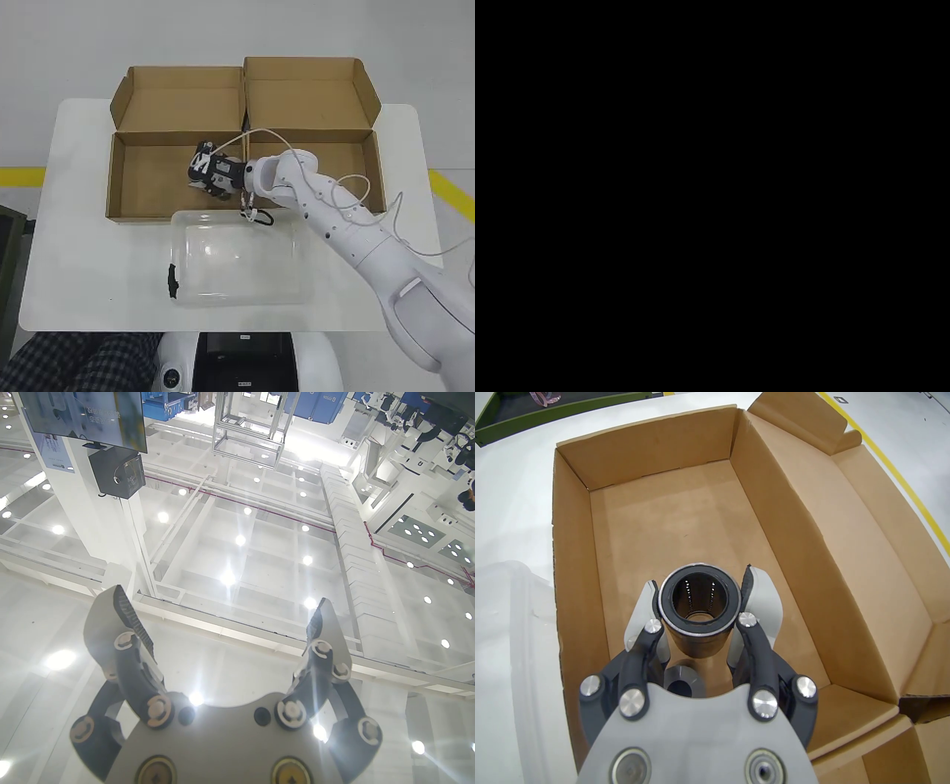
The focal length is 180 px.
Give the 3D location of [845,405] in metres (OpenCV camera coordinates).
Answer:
(1.112, -1.414, 1.249)

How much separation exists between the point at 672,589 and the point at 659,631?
0.100ft

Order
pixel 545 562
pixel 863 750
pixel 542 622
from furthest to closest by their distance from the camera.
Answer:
pixel 545 562, pixel 542 622, pixel 863 750

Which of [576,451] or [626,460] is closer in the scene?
[576,451]

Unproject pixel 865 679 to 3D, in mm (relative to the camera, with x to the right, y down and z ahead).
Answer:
(121, 76, 124)

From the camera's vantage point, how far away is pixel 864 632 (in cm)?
12.0

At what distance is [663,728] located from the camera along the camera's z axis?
5.1 centimetres

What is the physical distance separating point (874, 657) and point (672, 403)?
444 mm

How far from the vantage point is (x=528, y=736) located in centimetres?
14.7

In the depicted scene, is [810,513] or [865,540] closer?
[810,513]

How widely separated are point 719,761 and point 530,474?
39.9cm

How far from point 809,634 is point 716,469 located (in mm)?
237

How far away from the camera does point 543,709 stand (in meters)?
0.156

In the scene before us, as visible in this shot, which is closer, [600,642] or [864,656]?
[864,656]

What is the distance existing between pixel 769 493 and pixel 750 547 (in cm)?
6.0

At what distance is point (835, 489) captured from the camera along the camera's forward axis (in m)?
0.211

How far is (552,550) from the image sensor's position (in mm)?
132

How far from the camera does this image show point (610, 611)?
18.1 cm

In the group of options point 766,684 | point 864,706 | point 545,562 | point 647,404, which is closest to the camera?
point 766,684

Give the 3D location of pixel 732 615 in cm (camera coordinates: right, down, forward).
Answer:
(1.4, 1.9, 10.0)

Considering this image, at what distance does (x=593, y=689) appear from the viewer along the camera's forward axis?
64mm

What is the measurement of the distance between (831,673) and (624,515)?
0.926 feet

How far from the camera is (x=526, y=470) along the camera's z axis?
0.248 m
